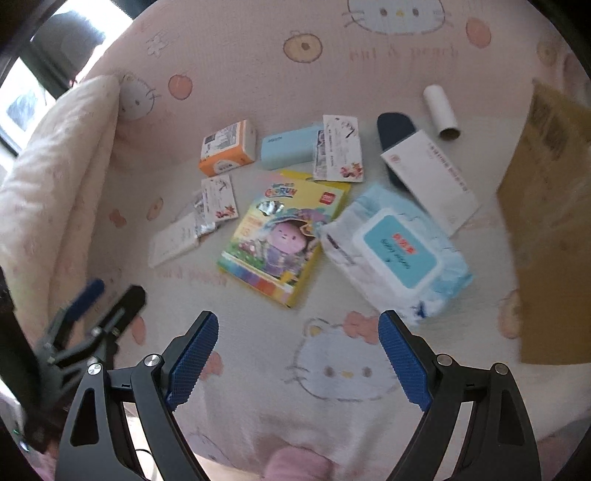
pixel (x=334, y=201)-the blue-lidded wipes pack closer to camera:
the blue-lidded wipes pack
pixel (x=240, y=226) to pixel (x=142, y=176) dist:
0.429 m
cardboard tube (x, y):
(x=441, y=110)
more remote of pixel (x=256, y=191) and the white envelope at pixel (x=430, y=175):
pixel (x=256, y=191)
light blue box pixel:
(x=290, y=147)
